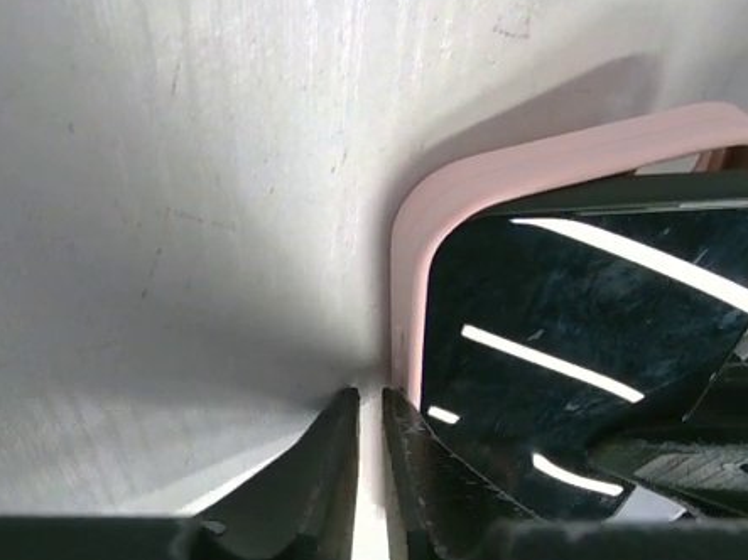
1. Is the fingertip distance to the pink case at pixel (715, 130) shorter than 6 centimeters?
No.
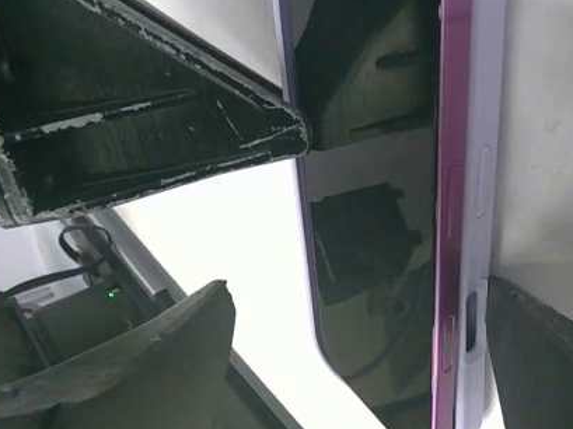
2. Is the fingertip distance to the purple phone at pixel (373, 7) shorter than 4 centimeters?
No.
